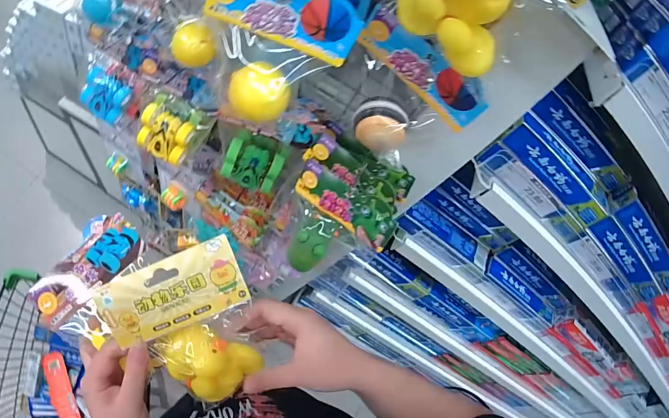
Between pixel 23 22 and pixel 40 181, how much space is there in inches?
38.38

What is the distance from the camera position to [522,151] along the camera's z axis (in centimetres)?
42.5

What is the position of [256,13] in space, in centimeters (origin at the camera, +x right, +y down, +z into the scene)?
(-5.8, -16.6, 28.6)

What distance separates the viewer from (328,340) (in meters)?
0.347

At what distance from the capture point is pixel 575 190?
1.392ft

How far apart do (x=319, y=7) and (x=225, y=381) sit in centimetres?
34.6

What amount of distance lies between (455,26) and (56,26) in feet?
2.623

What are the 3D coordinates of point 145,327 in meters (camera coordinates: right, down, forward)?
(-0.162, 0.104, 0.290)

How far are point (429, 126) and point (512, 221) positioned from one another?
197 mm

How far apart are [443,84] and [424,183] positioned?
16.8 centimetres

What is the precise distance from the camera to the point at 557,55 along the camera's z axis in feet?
1.007

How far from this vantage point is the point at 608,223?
0.433 m

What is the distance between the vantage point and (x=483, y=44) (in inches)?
10.29

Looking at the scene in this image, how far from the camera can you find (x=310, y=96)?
0.453 m

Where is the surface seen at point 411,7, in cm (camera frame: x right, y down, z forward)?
(6.7, -15.6, 26.6)

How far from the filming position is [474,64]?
0.268 m

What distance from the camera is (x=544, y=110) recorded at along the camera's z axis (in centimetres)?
40.9
